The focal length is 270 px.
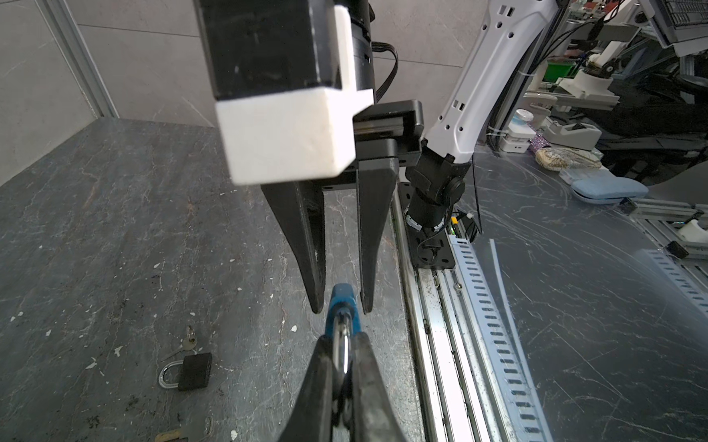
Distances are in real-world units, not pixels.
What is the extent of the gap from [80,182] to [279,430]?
0.55 meters

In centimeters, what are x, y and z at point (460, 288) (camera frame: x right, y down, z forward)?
(16.2, 9.5, 42.7)

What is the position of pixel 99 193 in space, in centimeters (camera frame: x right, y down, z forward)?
(-46.2, -4.7, 46.9)

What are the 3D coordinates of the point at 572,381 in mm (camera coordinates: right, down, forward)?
(269, 184, 360)

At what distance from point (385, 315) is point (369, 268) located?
259 mm

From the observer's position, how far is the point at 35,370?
0.29m

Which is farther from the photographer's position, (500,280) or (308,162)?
(500,280)

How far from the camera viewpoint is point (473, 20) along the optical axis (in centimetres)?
57.5

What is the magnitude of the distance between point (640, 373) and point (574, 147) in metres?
0.55

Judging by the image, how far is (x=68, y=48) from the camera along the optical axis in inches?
21.58

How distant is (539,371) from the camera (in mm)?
362

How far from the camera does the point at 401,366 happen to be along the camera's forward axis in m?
0.35

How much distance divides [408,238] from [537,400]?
248 mm

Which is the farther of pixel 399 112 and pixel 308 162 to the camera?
pixel 399 112

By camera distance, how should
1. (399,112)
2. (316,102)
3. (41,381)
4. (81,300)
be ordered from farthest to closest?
1. (81,300)
2. (41,381)
3. (399,112)
4. (316,102)

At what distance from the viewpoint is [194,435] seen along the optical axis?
0.912ft

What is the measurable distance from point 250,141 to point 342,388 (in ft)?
0.21

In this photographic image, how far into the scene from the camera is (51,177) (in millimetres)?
480

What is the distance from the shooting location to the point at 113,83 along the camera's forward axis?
0.63 m

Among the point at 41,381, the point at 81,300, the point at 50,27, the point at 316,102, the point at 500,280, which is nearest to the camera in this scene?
the point at 316,102

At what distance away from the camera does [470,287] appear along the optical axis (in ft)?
1.42

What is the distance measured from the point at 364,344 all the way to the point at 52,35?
0.88 metres

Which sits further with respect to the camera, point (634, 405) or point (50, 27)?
point (50, 27)
